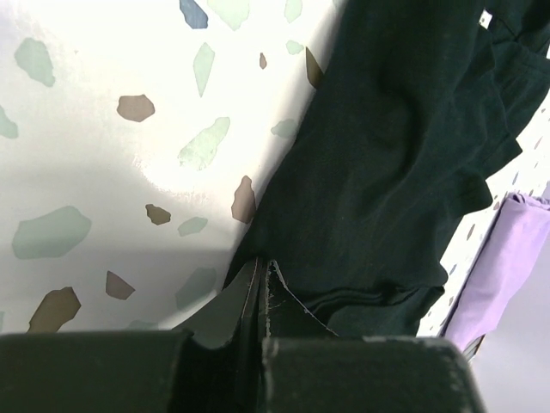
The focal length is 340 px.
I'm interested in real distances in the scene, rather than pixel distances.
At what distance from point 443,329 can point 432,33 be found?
0.415m

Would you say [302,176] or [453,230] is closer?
[302,176]

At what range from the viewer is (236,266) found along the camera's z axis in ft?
0.475

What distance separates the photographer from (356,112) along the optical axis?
15.0 centimetres

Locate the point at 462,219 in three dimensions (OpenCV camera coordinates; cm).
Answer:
(17.8, 1.0, 32.6)

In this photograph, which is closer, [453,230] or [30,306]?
[30,306]

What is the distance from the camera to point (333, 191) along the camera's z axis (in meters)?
0.157

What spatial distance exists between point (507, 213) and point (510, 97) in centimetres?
19.8

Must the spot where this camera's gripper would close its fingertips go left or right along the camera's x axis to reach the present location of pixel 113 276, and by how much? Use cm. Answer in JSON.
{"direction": "left", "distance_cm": 4.8}

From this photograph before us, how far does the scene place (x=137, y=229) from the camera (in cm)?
11.0

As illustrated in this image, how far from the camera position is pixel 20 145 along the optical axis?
0.081 m

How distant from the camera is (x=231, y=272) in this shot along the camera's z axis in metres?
0.145

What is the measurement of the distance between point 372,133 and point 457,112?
0.082 meters

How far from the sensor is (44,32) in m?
0.076

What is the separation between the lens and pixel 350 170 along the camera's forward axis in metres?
0.158

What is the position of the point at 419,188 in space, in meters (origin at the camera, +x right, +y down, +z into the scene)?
(0.087, -0.013, 0.208)

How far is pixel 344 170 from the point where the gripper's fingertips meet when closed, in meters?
0.057

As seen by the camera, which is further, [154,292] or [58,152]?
[154,292]

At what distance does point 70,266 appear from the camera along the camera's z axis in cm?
10.0

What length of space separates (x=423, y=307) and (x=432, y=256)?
6.2 centimetres

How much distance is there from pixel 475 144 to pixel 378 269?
0.356 feet

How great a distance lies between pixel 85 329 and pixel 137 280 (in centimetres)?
2.3

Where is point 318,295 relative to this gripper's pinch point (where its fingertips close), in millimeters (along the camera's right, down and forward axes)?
(30, 25, 43)

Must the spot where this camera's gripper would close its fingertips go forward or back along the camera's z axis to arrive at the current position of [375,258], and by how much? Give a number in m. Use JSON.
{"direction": "forward", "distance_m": 0.069}

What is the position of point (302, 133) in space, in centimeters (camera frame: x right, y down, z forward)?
(0.9, -3.2, 14.0)

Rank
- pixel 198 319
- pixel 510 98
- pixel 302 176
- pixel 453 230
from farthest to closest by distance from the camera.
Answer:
pixel 453 230, pixel 510 98, pixel 302 176, pixel 198 319

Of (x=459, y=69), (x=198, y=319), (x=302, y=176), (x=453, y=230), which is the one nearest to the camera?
(x=198, y=319)
